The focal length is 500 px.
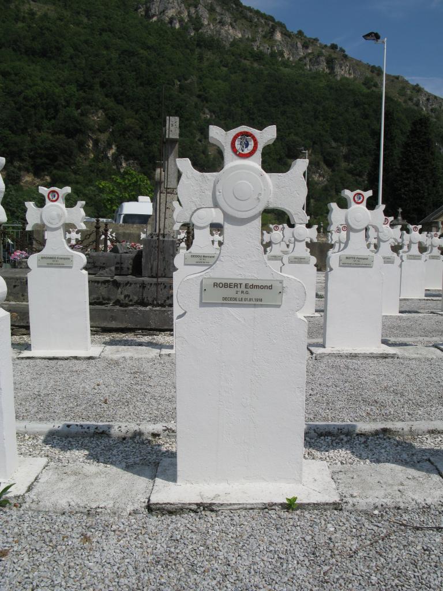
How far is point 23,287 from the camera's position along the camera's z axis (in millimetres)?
9297

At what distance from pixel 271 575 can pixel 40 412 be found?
9.92 ft

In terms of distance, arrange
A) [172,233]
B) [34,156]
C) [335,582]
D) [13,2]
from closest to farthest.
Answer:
[335,582] → [172,233] → [34,156] → [13,2]

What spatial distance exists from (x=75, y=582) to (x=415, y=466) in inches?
98.0

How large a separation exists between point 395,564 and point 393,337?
279 inches

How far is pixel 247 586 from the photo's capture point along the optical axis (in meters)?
2.44

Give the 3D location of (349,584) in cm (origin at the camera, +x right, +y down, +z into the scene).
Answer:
(63, 141, 247)

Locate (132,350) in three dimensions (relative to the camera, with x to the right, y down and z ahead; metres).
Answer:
(-1.30, 0.81, 7.41)

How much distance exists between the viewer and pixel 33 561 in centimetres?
259

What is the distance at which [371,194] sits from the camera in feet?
28.1

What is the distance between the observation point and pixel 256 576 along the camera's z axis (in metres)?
2.50

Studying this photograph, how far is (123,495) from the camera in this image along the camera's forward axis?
3197 millimetres

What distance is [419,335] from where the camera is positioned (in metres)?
9.80

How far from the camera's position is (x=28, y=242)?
53.0 feet

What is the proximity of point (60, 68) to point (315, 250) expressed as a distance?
60215 millimetres

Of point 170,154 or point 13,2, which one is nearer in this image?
point 170,154

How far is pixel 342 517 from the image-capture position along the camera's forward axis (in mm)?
3006

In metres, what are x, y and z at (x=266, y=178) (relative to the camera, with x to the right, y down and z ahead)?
(0.28, -0.73, 3.16)

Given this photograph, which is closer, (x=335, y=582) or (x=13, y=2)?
(x=335, y=582)

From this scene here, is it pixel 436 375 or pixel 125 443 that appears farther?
pixel 436 375

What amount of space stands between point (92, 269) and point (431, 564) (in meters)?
8.59

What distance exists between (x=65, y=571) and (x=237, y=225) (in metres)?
2.13

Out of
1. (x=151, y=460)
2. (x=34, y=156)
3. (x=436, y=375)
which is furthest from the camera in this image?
(x=34, y=156)
